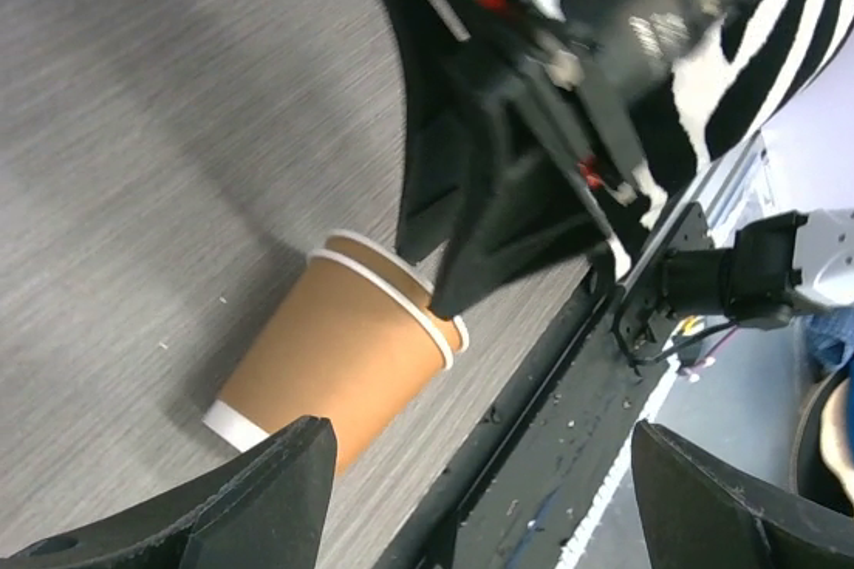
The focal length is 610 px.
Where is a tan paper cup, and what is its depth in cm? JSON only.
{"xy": [355, 344], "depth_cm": 25.9}
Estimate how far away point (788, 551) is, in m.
0.07
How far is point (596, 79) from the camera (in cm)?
17.6
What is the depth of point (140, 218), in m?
0.27
